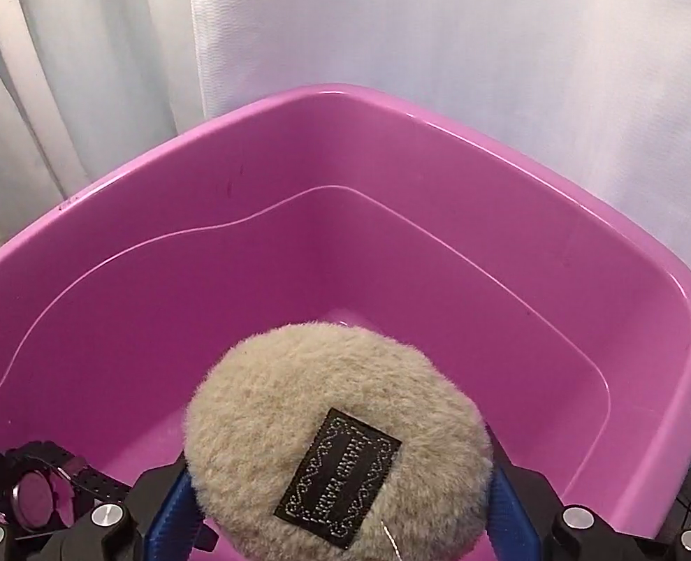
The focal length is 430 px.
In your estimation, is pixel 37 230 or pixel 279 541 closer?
pixel 279 541

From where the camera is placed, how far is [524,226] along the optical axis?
0.572 feet

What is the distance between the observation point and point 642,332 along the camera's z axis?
0.135 m

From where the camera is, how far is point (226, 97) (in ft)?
0.698

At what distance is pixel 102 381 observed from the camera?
22.2 centimetres

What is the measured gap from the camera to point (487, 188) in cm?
18.3

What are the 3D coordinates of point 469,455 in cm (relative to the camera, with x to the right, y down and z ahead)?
(2.7, 3.8, 8.6)

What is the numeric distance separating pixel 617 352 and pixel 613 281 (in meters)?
0.031

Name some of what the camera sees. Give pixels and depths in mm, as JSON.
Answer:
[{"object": "fluffy beige pouch", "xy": [335, 469], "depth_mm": 78}]

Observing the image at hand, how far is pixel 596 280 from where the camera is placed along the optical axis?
6.01 inches

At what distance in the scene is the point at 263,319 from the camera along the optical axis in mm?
291

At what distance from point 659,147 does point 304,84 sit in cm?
17.9

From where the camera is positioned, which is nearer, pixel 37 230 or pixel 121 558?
pixel 121 558

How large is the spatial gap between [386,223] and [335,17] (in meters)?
0.120

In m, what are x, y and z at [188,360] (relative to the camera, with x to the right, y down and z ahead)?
(-0.103, 0.050, 0.264)

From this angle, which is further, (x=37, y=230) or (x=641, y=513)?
(x=37, y=230)

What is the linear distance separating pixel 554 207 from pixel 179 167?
172 millimetres

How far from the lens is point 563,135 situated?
0.600 feet
